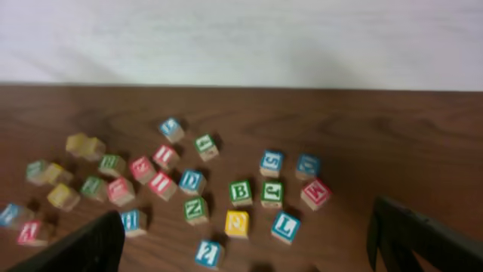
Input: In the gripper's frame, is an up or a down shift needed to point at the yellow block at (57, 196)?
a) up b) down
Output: b) down
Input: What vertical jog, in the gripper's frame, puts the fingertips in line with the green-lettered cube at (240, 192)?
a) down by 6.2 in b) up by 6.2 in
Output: a) down by 6.2 in
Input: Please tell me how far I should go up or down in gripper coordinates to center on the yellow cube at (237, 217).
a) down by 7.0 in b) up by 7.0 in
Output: a) down by 7.0 in
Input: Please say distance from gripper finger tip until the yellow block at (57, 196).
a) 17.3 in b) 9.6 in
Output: a) 17.3 in
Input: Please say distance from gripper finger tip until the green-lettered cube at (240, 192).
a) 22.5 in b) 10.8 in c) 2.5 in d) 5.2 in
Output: b) 10.8 in
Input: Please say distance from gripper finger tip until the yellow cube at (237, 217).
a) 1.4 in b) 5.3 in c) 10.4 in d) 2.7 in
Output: c) 10.4 in
